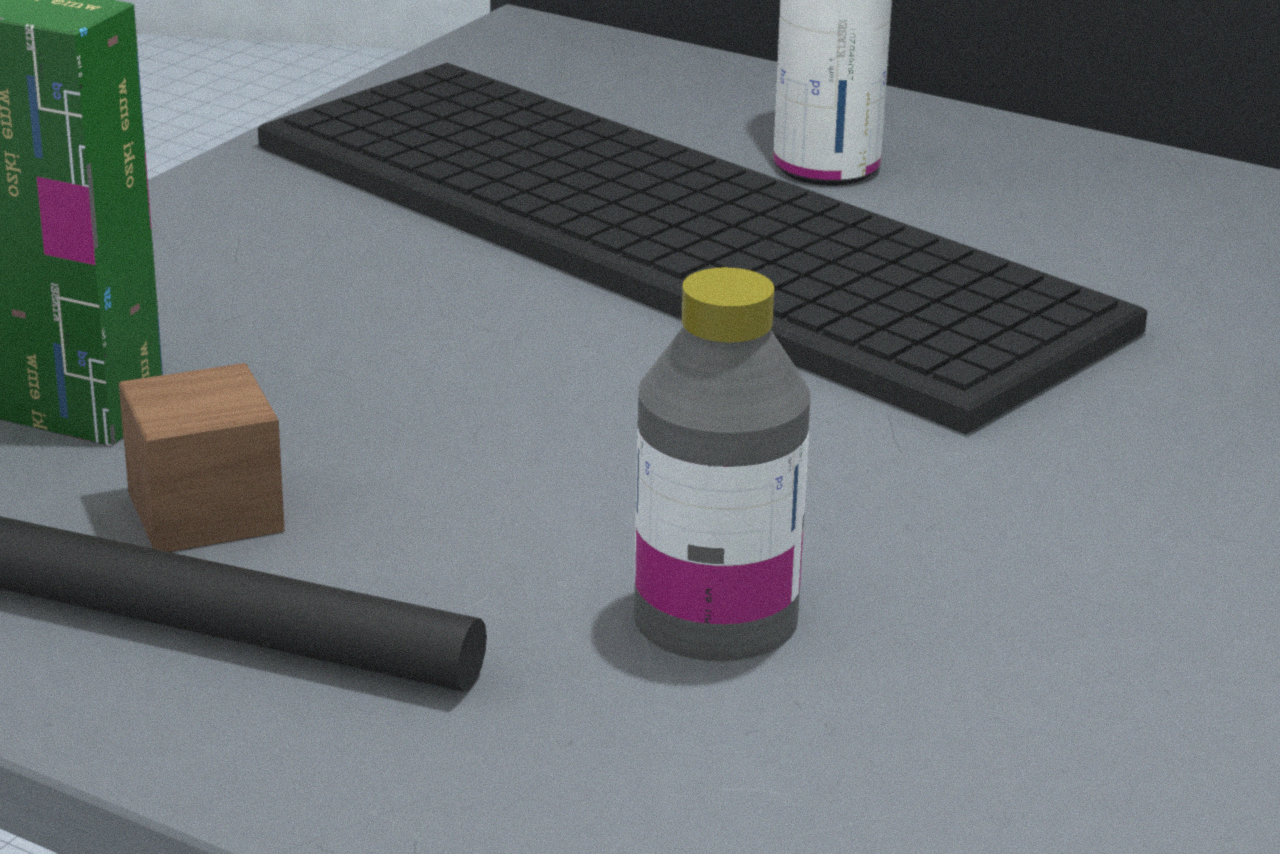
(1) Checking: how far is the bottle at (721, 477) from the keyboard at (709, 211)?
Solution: 357 mm
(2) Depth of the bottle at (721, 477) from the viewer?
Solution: 837 mm
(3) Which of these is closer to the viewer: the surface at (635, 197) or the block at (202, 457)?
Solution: the block at (202, 457)
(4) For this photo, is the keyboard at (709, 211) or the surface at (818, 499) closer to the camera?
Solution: the surface at (818, 499)
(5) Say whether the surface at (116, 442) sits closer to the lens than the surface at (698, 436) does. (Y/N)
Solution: N
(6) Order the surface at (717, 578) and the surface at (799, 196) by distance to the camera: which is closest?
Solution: the surface at (717, 578)
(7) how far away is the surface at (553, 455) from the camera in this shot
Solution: 998 mm
